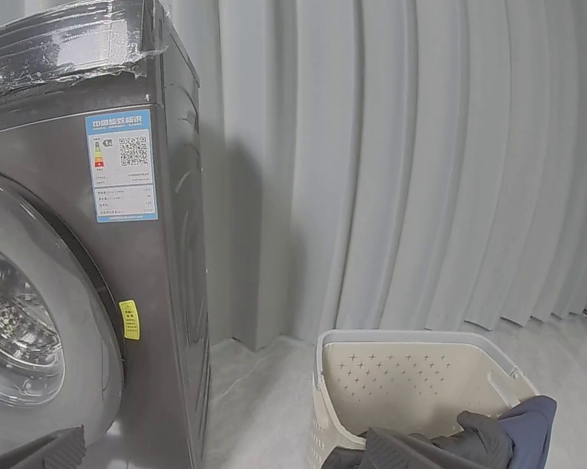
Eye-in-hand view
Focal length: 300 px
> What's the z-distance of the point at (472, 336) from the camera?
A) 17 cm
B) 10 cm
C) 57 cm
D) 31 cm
C
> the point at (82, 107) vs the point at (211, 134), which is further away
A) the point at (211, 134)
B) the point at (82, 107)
A
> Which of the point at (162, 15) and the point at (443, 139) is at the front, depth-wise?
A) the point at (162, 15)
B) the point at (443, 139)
A
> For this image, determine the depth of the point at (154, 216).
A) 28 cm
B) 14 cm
A
